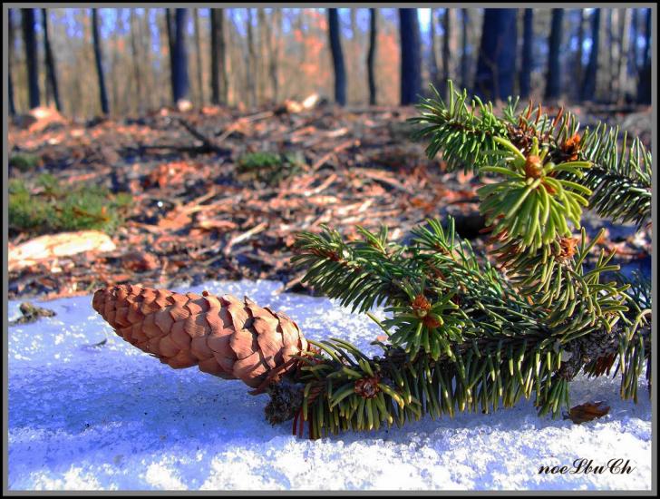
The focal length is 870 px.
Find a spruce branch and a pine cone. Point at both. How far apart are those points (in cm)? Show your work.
Spruce branch: at (553, 134), depth ≈ 45.8 cm
Pine cone: at (203, 330), depth ≈ 44.3 cm
Offset across the image ≈ 20.8 cm
Depth offset = 45.8 - 44.3 = 1.5 cm
Distance = sqrt(offset across the image^2 + depth offset^2) = sqrt(20.8^2 + 1.5^2) = 20.9 cm
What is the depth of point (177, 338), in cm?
44.2
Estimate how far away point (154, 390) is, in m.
0.49
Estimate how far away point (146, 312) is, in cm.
44.2
